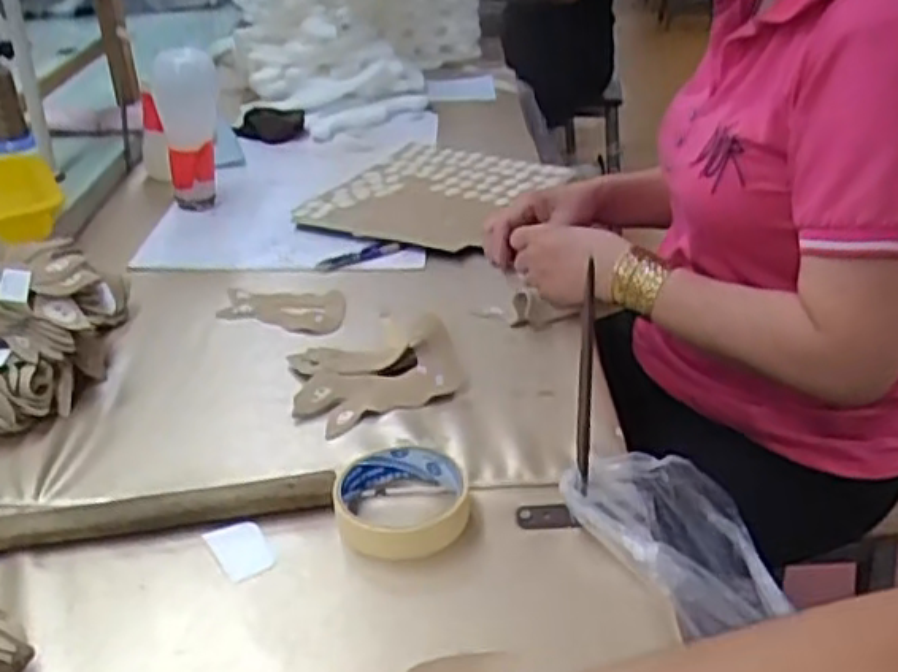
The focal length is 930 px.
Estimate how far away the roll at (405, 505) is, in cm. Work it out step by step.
Opposite edges: (333, 502), (471, 502)
Actual span ≈ 9.0 cm
Span in the image = 471 − 333 = 138 px
Distance from the camera = focal length × actual span / span in the image = 930 × 9.0 / 138 = 60.7 cm
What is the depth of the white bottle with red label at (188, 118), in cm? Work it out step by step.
Opposite edges: (184, 47), (184, 209)
Actual span ≈ 18.2 cm
Span in the image = 209 − 47 = 162 px
Distance from the camera = focal length × actual span / span in the image = 930 × 18.2 / 162 = 104.5 cm
